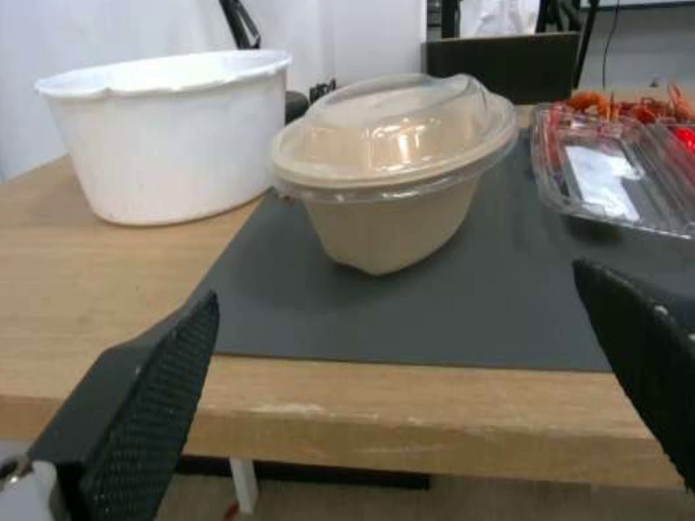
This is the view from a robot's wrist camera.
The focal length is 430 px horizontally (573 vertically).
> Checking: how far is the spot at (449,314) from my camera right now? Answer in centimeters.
Its depth is about 23.9 cm.
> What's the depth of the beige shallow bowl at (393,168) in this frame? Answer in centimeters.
The beige shallow bowl at (393,168) sits about 22.1 cm away.
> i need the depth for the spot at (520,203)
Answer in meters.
About 0.346 m.
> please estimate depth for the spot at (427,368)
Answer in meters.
The spot at (427,368) sits about 0.208 m away.
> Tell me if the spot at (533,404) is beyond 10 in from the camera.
No.
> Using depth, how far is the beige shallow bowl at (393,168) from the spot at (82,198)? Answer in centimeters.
Approximately 37.6 cm.
